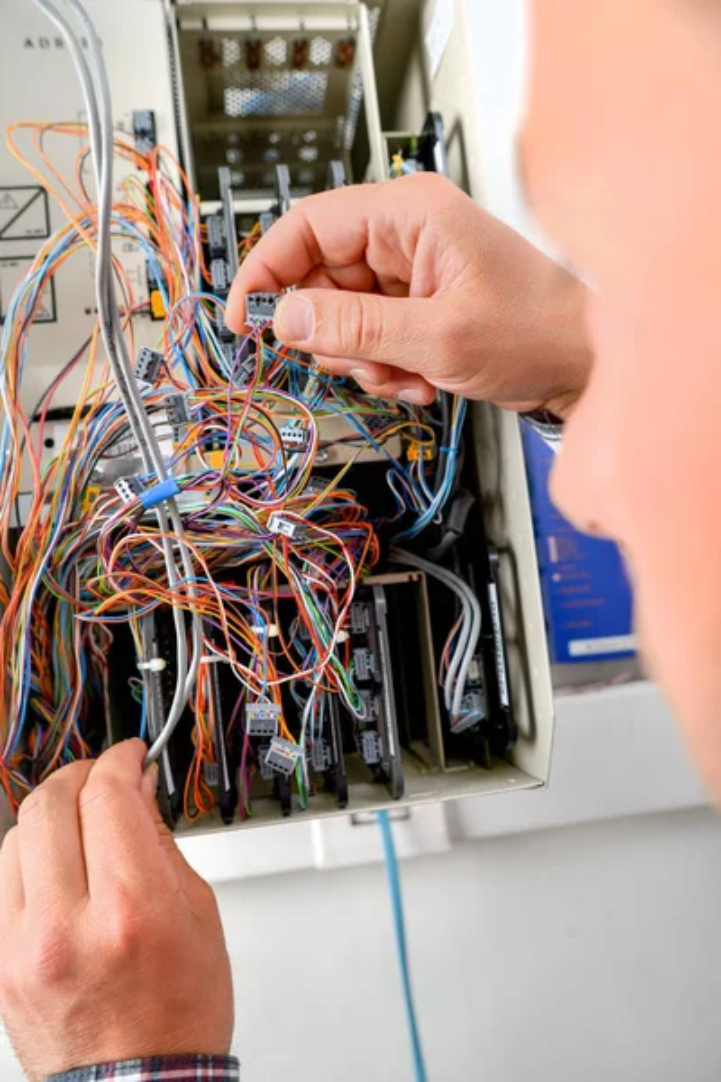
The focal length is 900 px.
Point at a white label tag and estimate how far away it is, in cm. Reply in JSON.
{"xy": [498, 646], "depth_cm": 46.1}
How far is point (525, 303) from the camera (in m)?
0.403
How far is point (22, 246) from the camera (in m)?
0.489
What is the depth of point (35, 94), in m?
0.496
